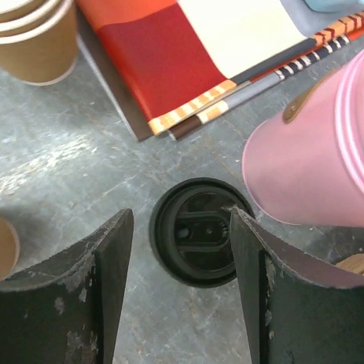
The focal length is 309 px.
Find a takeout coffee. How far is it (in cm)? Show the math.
Position in the image: (203, 233)
Endpoints: (183, 282), (211, 179)
Size in the image = sqrt((211 - 183)^2 + (282 - 179)^2) = 107 px
Physical size ≈ 8.5 cm
Depth = focal length * physical size / size in the image = 309 * 8.5 / 107 = 24.5 cm
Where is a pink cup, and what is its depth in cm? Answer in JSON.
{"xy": [344, 144], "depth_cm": 14.8}
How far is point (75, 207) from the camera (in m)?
0.25
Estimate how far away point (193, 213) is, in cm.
23.8
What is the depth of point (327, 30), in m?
0.30
